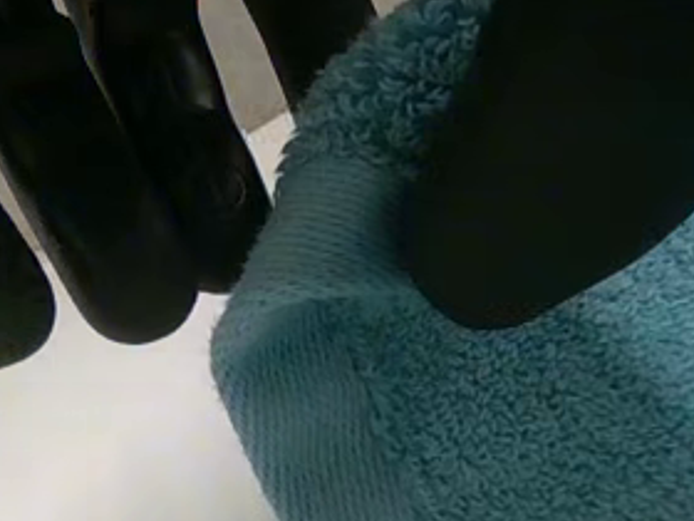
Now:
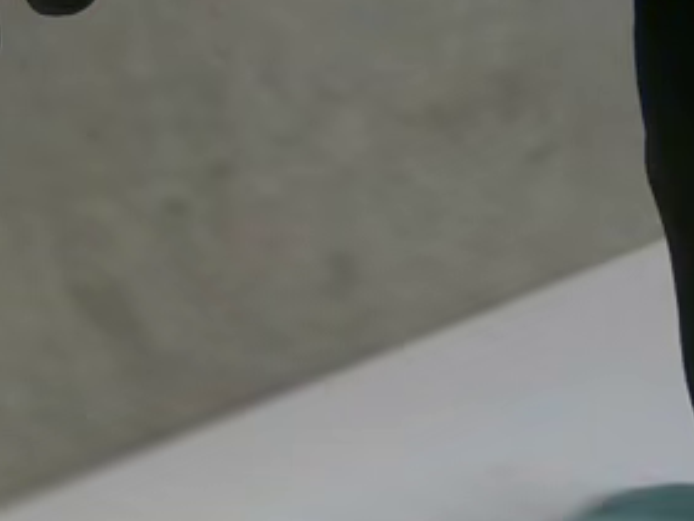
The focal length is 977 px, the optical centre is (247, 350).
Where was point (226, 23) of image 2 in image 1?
out of view
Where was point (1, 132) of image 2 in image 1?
out of view
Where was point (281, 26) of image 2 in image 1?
out of view
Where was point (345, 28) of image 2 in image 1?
out of view
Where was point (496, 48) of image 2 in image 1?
out of view
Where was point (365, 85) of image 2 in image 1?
out of view
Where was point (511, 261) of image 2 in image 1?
out of view
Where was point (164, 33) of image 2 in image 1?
out of view
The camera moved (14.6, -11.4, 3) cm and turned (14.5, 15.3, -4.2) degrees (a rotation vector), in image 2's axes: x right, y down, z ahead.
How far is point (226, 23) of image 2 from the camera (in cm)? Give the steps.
Match in image 1: out of view, so can't triangulate
Depth by eye: about 66.6 cm
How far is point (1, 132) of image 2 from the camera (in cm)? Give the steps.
Match in image 1: out of view, so can't triangulate
Depth by eye: about 61.0 cm
